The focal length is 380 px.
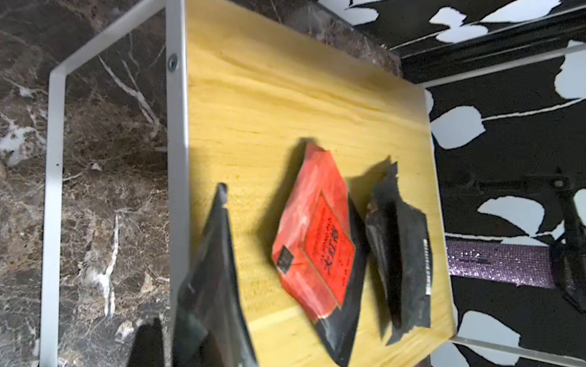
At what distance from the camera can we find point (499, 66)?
814mm

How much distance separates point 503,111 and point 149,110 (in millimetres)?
718

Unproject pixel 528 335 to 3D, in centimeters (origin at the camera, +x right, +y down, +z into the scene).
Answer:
(37.5, 22.8, 80.6)

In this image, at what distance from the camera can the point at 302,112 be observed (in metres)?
0.220

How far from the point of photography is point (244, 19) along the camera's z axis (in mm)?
184

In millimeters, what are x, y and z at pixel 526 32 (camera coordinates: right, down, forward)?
(404, -262, 790)

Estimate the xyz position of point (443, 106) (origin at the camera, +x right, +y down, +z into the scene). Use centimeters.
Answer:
(29.5, -15.7, 88.0)

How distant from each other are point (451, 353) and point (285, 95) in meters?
0.793

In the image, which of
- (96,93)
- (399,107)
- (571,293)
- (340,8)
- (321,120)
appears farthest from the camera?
(340,8)

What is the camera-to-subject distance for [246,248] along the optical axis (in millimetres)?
174

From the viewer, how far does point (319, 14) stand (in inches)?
22.78

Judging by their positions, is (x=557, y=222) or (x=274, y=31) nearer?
(x=274, y=31)

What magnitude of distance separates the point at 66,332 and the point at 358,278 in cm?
19.9

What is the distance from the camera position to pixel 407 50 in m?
0.854

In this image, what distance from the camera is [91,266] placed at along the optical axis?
0.271 metres

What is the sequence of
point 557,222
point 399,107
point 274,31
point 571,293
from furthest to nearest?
1. point 557,222
2. point 571,293
3. point 399,107
4. point 274,31

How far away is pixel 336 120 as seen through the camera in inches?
9.86

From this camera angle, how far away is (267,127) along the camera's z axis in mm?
193

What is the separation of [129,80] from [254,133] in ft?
0.588

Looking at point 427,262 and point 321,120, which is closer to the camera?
point 321,120

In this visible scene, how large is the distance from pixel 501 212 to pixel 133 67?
73.3cm

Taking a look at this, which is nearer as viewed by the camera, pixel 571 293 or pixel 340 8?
pixel 571 293

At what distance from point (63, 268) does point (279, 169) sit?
17.7 cm
